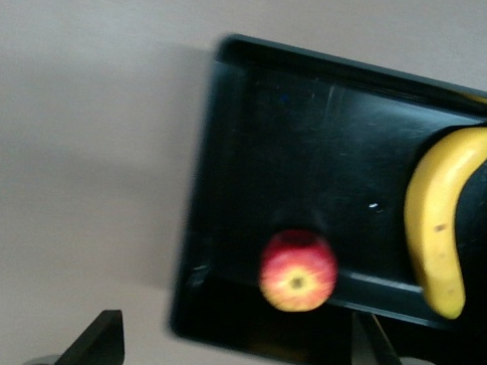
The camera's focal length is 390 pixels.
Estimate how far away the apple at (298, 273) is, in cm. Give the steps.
Physical size ≈ 7.5 cm
Opposite edges: (298, 229), (298, 311)
Size in pixels = 311 - 229 = 82 px
Distance = focal length · physical size / size in pixels = 390 · 7.5 / 82 = 35.7 cm
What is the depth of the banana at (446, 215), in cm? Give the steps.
Physical size ≈ 15.2 cm
Opposite edges: (421, 284), (480, 126)
Size in pixels = √((480 - 421)² + (284 - 126)²) = 169 px
Distance = focal length · physical size / size in pixels = 390 · 15.2 / 169 = 35.1 cm
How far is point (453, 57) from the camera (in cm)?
34.2
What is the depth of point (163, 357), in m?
0.443
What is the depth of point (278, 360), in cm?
32.1
